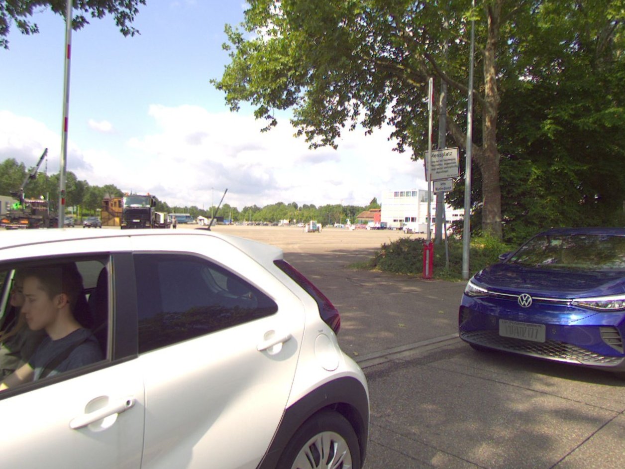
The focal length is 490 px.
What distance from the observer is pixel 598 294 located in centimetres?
510

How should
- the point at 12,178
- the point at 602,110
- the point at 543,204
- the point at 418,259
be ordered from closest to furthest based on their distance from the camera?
1. the point at 418,259
2. the point at 602,110
3. the point at 543,204
4. the point at 12,178

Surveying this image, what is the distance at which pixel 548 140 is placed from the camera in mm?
20543

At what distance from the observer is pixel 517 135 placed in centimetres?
2205

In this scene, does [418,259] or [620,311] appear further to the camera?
[418,259]

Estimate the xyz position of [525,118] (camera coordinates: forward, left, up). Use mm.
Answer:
(18701, -7688, 4043)

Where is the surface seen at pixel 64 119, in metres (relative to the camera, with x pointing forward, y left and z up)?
(6.63, 3.45, 1.54)

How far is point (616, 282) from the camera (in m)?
5.17

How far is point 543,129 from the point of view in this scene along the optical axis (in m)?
18.0

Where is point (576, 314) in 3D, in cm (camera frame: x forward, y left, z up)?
(507, -257, -75)

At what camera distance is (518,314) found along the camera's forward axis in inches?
215

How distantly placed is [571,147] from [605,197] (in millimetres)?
6112

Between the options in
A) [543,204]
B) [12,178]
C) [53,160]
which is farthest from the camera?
[12,178]

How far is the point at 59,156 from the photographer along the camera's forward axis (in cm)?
671

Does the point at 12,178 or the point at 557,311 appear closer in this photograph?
the point at 557,311

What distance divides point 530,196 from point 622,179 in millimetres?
8002

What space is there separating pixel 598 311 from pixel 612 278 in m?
0.41

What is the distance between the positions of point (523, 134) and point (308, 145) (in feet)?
29.1

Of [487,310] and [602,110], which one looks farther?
[602,110]

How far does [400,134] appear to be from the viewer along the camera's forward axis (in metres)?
22.0

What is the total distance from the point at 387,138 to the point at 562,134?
658 centimetres

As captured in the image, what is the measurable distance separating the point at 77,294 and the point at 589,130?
2072 cm

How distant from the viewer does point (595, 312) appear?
16.7 feet
